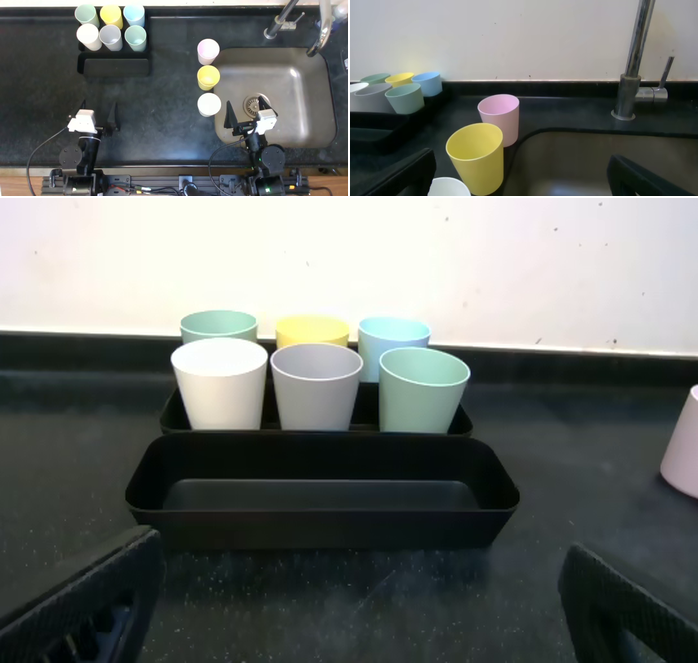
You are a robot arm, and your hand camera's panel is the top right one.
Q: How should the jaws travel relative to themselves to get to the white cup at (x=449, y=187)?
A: Left: 79 mm, down: 97 mm, forward: 46 mm
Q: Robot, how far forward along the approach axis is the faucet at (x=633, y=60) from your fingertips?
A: Approx. 269 mm
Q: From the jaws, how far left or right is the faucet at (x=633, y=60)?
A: Right: 208 mm
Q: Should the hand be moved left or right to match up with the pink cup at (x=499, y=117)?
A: Left
